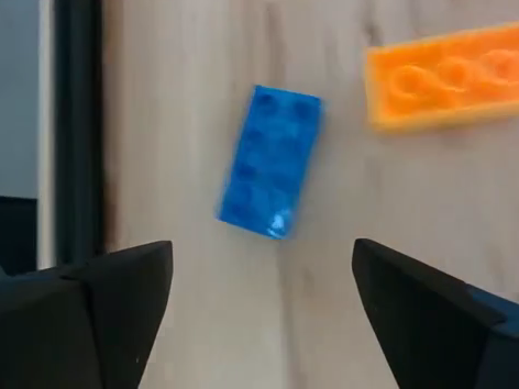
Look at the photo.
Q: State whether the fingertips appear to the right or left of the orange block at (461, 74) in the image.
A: left
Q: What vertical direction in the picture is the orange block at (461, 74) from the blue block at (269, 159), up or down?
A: up
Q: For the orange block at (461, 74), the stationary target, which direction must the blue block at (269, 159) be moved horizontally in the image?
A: right
